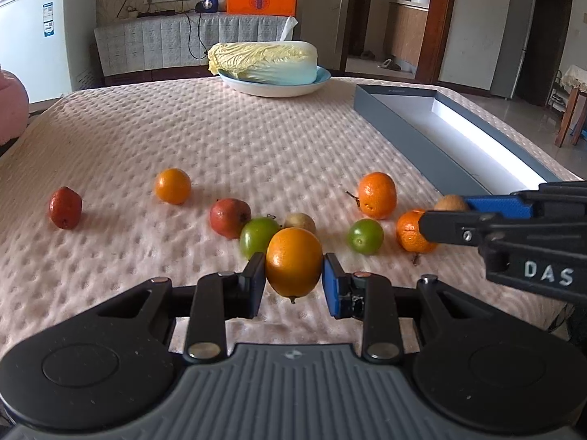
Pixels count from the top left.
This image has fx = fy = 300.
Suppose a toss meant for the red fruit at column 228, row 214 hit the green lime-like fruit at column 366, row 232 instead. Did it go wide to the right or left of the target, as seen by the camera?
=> right
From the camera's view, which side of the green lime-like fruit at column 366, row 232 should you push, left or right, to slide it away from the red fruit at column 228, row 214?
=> left
